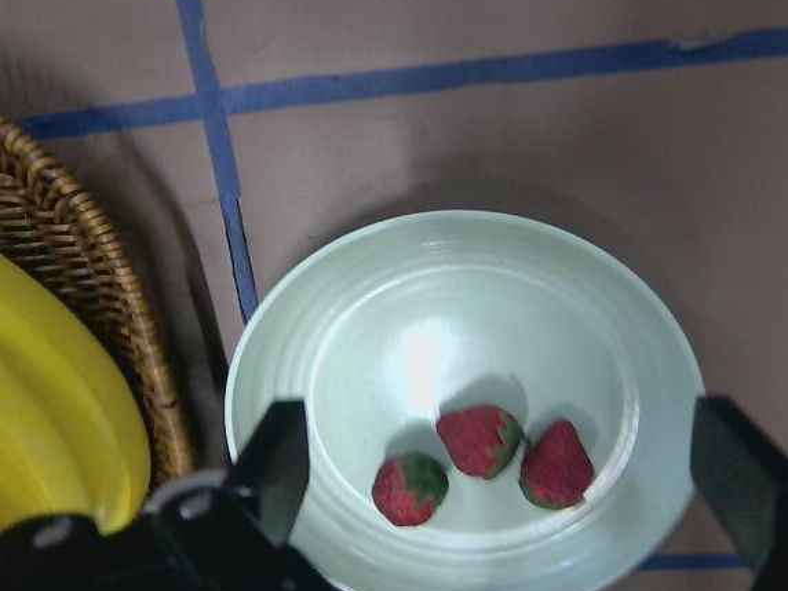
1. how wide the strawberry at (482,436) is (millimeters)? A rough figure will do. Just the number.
31
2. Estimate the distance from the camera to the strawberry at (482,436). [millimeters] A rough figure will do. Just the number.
267
